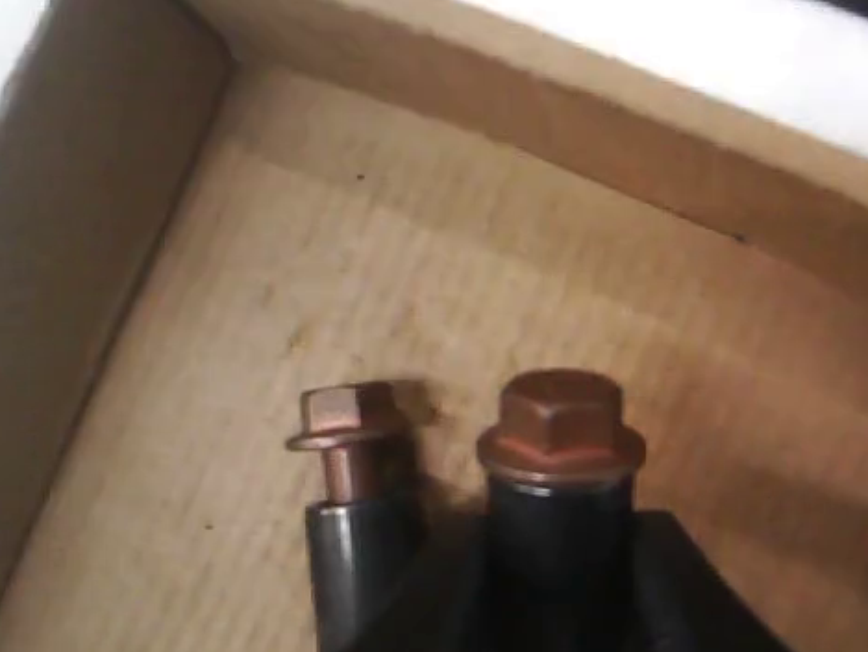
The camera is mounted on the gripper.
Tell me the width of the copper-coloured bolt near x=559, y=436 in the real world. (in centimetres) 1.7 cm
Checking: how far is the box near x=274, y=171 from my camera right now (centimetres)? 16.9 cm
